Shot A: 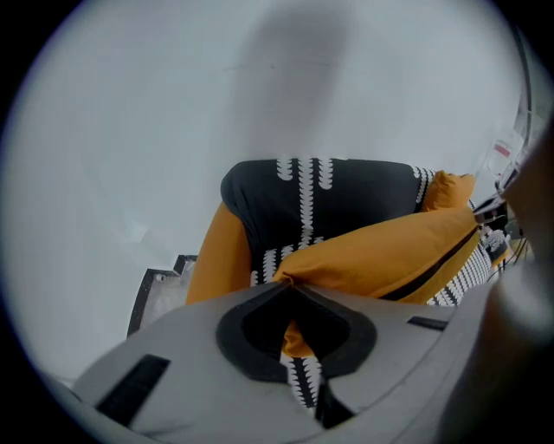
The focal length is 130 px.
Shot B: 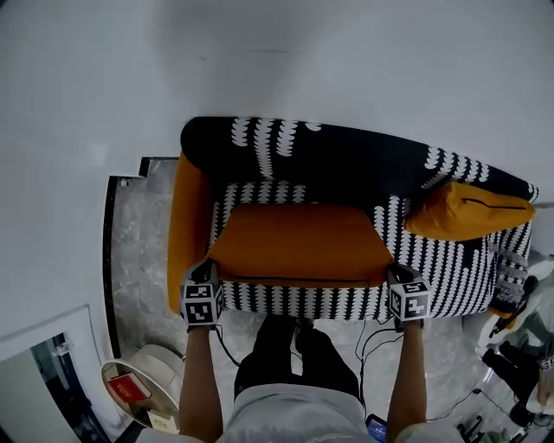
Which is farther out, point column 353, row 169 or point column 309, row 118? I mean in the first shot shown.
point column 353, row 169
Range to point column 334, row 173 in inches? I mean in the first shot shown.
15.4 inches
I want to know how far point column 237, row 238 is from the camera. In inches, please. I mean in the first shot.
13.5 inches
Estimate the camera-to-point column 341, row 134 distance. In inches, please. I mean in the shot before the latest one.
14.0 inches
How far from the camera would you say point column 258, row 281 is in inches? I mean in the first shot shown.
15.4 inches
